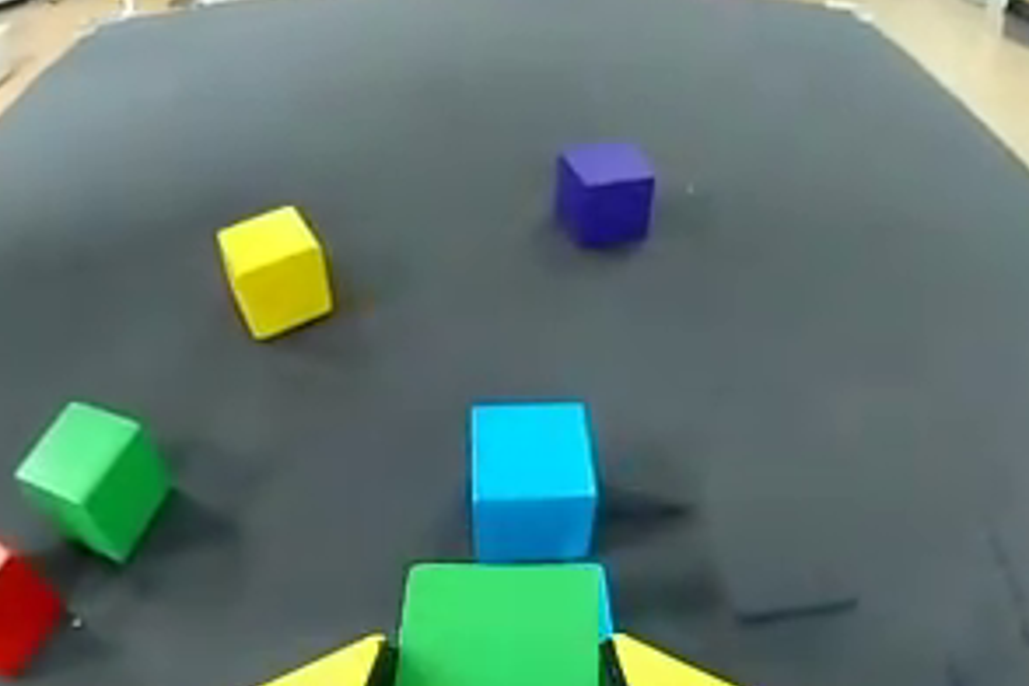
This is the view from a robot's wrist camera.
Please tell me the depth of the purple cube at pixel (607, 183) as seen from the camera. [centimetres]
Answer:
27.1 centimetres from the camera.
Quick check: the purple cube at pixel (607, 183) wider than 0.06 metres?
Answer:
no
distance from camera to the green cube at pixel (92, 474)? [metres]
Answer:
I'd estimate 0.172 metres.
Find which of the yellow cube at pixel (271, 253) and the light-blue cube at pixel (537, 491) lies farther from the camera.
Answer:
That's the yellow cube.
